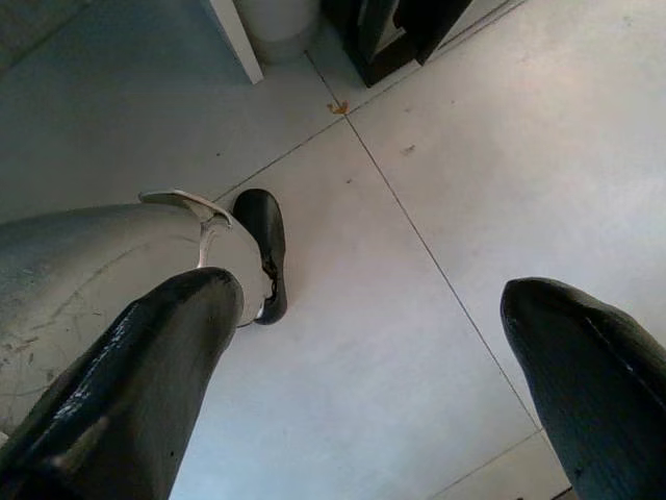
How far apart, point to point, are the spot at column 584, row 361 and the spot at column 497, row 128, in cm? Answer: 60.6 centimetres
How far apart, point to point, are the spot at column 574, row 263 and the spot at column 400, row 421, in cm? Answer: 36.5 centimetres
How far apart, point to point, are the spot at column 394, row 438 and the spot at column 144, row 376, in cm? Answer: 66.8 centimetres
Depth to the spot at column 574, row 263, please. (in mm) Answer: 639 millimetres
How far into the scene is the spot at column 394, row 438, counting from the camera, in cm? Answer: 65.6 centimetres
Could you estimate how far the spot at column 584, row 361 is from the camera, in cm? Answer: 7.2 centimetres
